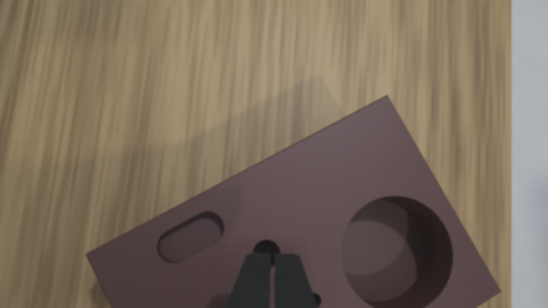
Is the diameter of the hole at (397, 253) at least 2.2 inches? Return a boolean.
False
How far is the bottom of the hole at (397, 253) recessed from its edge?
0.9 inches
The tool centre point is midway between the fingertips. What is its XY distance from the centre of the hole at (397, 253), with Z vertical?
1.8 inches
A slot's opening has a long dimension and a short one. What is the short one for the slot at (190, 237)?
0.4 inches
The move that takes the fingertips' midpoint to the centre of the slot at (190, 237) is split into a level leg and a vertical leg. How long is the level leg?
0.9 inches
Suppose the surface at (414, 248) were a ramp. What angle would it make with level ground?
0°
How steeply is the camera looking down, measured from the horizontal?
80°
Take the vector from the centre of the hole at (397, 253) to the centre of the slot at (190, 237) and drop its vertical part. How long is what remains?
2.7 inches
